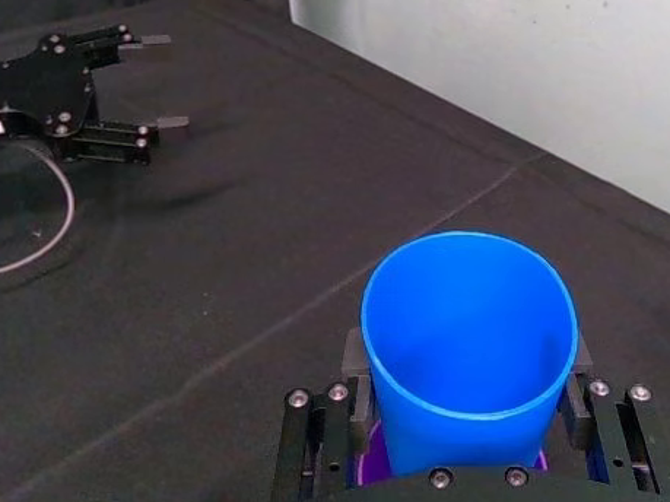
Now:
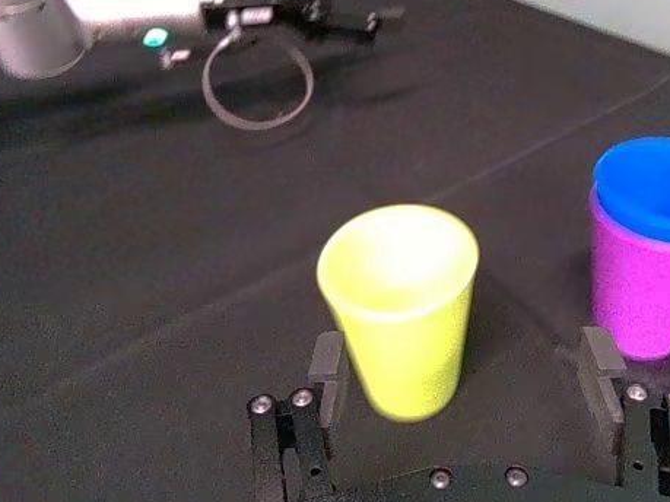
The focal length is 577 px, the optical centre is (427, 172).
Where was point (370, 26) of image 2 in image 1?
[140, 143]
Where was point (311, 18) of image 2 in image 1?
[58, 133]
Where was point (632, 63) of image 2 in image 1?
[477, 147]
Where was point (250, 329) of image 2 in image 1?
out of view
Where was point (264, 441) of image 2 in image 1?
on the gripper
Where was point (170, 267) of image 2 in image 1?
out of view
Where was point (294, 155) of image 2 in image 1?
[45, 297]
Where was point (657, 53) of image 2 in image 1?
[504, 133]
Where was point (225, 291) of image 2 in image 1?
out of view
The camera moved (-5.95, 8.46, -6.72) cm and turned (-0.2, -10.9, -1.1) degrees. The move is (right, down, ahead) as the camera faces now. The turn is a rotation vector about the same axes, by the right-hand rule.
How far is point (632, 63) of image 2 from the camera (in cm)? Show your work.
In image 1: (477, 147)
Lens distortion: small
Without the rotation = (477, 147) rotated by (0.2, 10.9, 1.1) degrees = (591, 146)
Parallax in y = 146 - 63 = 83 px
Pixels from centre = 146 - 172 = -26 px
Depth = (focal length × move down - pixels from centre × move ahead) / parallax = (577 × 8.46 - (-26) × (-6.72)) / 83 = (4881.42 - 174.72) / 83 = 4706.7 / 83 = 56.7 cm
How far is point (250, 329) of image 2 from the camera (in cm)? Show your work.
In image 1: out of view, so can't triangulate
Depth ≈ 31.1 cm
